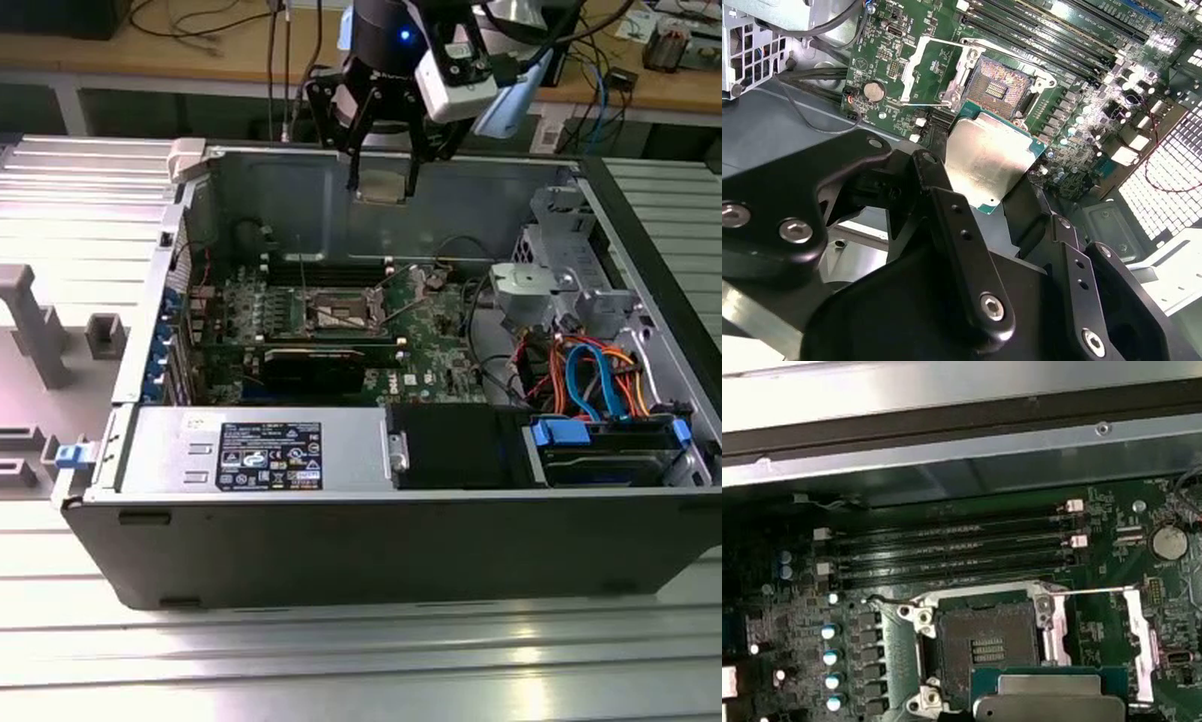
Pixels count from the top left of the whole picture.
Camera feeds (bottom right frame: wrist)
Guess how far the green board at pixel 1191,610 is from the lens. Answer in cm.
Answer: 31.4 cm
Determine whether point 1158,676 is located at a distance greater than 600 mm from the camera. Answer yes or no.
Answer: No
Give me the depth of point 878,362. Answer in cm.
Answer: 37.4 cm
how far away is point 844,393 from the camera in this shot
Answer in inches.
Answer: 14.8 in
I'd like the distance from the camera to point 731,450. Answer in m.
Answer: 0.192 m
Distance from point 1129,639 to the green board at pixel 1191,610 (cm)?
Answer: 4.1 cm
